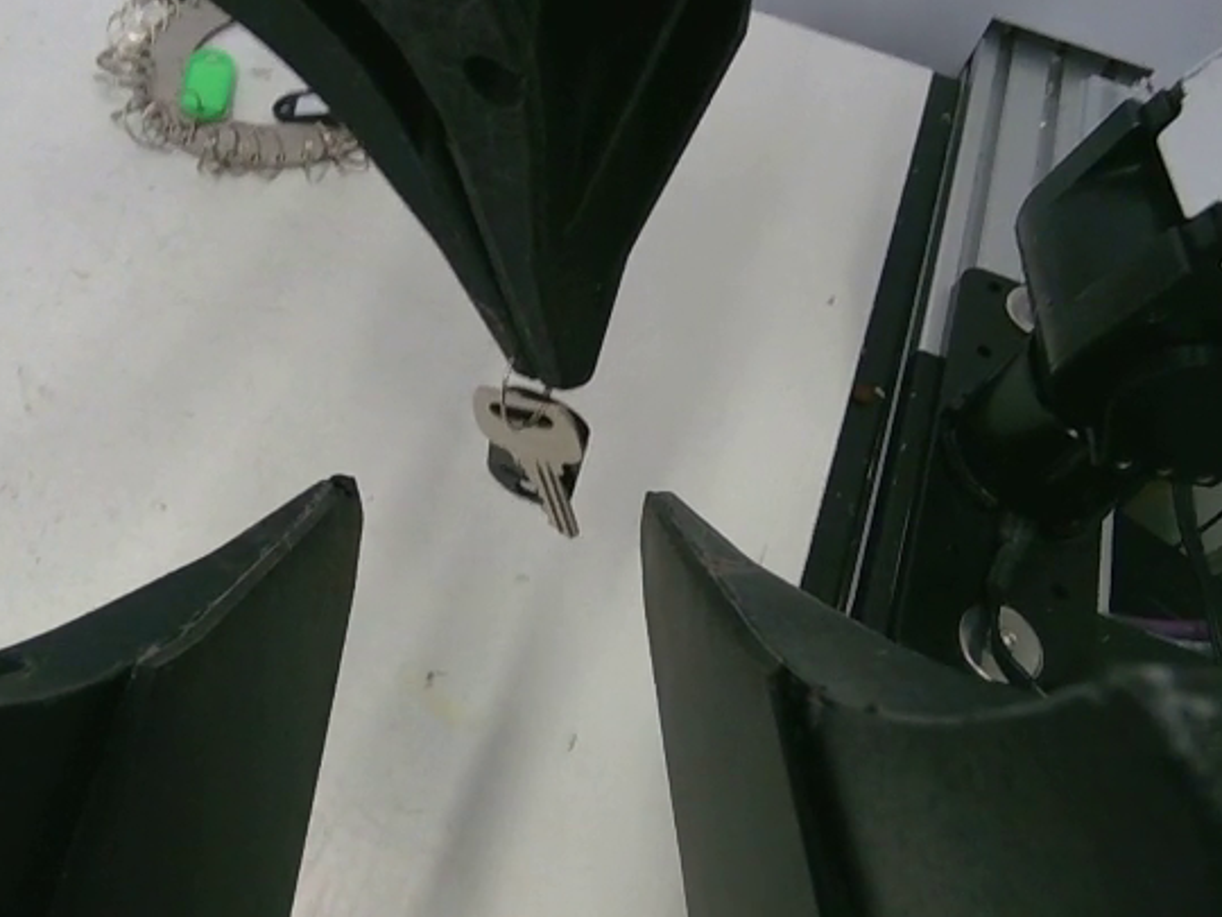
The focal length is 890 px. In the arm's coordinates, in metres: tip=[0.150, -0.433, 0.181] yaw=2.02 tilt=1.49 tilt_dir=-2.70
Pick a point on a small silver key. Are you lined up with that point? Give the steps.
Small silver key: at (537, 429)
Spot straight below the gripper: (458, 746)
Error right in the image ≈ 0.009 m
Error up in the image ≈ 0.030 m
Image right, in the arm's axes = (cos(yaw), sin(yaw)) = (cos(2.02), sin(2.02)) = (-0.434, 0.901)
Image up, in the arm's axes = (-sin(yaw), cos(yaw)) = (-0.901, -0.434)
Move = error right × image right + error up × image up = 0.009 × (-0.434, 0.901) + 0.030 × (-0.901, -0.434) = (-0.031, -0.005) m
Goal = tip + move = (0.150, -0.433) + (-0.031, -0.005) = (0.119, -0.438) m
Distance to move = √((-0.031)² + (-0.005)²) = 0.031 m
Lined up (within 0.02 m)? 0.031 ≥ 0.02, so no
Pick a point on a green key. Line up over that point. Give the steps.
Green key: at (209, 75)
Spot straight below the gripper: (458, 746)
Error right in the image ≈ -0.138 m
Error up in the image ≈ 0.296 m
Image right, in the arm's axes = (cos(yaw), sin(yaw)) = (cos(2.02), sin(2.02)) = (-0.434, 0.901)
Image up, in the arm's axes = (-sin(yaw), cos(yaw)) = (-0.901, -0.434)
Move = error right × image right + error up × image up = -0.138 × (-0.434, 0.901) + 0.296 × (-0.901, -0.434) = (-0.207, -0.253) m
Goal = tip + move = (0.150, -0.433) + (-0.207, -0.253) = (-0.057, -0.686) m
Distance to move = √((-0.207)² + (-0.253)²) = 0.327 m
Lined up already (within 0.02 m)? 0.327 ≥ 0.02, so no
